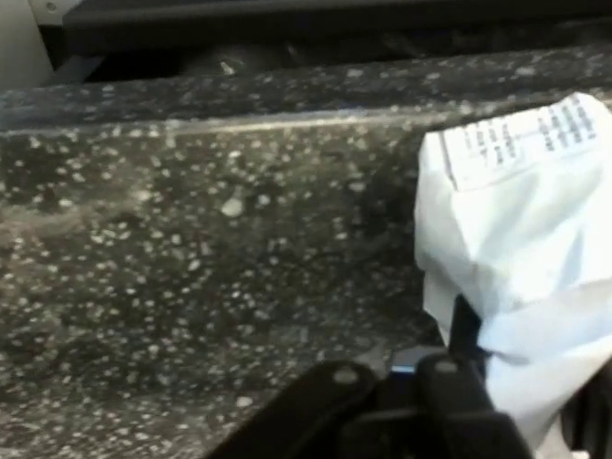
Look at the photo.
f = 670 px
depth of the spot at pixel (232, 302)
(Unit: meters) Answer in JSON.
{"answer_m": 0.184}
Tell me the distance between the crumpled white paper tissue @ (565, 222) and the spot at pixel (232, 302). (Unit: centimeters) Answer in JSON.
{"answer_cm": 9.7}
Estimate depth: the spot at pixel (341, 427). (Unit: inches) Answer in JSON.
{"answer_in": 4.3}
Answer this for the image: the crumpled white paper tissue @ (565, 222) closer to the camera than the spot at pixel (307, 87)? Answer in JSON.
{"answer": true}
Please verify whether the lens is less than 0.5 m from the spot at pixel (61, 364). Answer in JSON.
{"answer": true}
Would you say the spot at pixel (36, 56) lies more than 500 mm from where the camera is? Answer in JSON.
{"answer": true}
